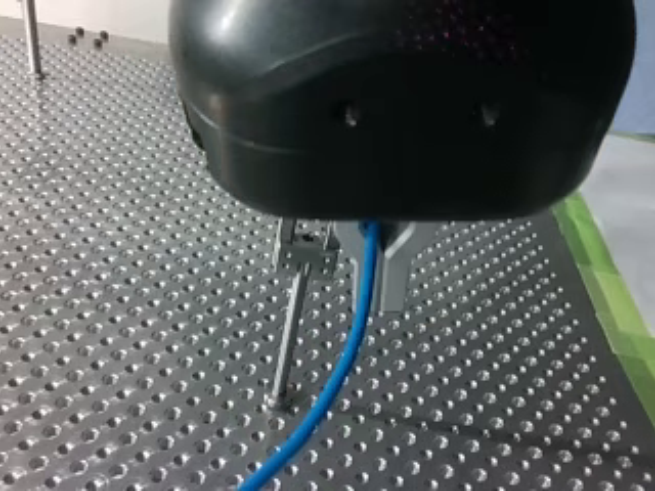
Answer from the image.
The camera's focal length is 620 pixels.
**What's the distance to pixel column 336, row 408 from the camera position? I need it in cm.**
In camera coordinates, pixel column 336, row 408 has a depth of 38 centimeters.

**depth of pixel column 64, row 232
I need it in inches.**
Pixel column 64, row 232 sits 19 inches from the camera.

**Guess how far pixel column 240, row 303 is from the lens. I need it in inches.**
Pixel column 240, row 303 is at a depth of 17 inches.

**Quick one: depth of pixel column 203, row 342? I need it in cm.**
Along the camera's viewing axis, pixel column 203, row 342 is 41 centimeters out.

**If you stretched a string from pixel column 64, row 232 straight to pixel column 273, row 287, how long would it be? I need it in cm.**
Between pixel column 64, row 232 and pixel column 273, row 287, the distance is 16 centimeters.

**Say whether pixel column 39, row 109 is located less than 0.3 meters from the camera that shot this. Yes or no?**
No

